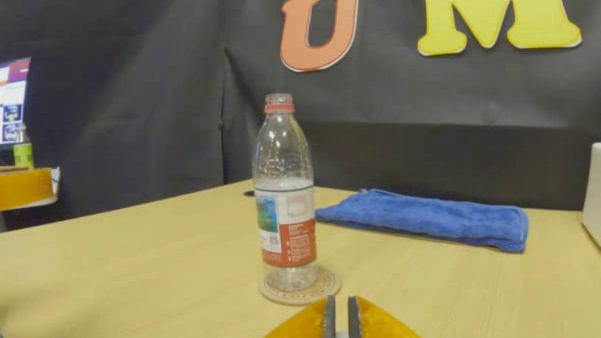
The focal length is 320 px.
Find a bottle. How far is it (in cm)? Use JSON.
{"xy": [284, 164], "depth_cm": 29.3}
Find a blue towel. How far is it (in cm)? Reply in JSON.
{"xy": [475, 224], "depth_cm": 44.9}
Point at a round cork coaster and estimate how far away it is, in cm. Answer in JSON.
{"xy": [324, 286], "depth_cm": 32.3}
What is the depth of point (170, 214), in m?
0.593
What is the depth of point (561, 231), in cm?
43.4
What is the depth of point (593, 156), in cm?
41.9
